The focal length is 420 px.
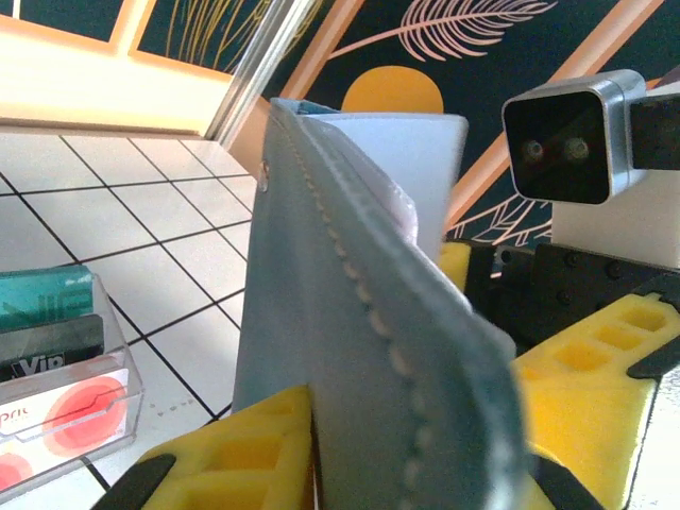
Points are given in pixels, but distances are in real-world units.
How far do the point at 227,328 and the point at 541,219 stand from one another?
489 millimetres

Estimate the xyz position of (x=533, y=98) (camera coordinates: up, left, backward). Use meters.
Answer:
(0.060, -0.074, -0.157)

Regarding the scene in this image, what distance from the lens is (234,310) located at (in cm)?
48.2

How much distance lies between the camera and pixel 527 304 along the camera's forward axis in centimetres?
18.1

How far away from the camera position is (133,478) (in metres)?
0.058

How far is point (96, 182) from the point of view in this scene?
1.639 ft

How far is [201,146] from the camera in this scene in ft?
2.394

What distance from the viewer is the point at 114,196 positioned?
504mm

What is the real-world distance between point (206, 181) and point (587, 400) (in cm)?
63.8

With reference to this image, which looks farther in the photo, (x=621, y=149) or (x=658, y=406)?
(x=621, y=149)

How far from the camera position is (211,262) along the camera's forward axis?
1.708 ft

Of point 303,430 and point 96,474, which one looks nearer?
point 303,430

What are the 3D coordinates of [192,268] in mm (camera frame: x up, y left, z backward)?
(-13, 171, -494)

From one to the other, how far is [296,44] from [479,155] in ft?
1.235

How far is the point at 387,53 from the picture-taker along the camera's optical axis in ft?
2.245

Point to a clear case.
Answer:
(126,368)

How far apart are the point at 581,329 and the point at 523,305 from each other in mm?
74

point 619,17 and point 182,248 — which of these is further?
point 619,17
